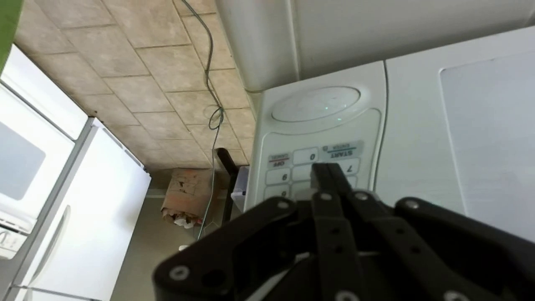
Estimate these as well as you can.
If this photo were rotated 90 degrees clockwise, would the microwave at (419, 118) end up nearer the top or bottom?
=> bottom
With the camera held level facing north, which way from centre lies the microwave at (419, 118), west or east?
=> east
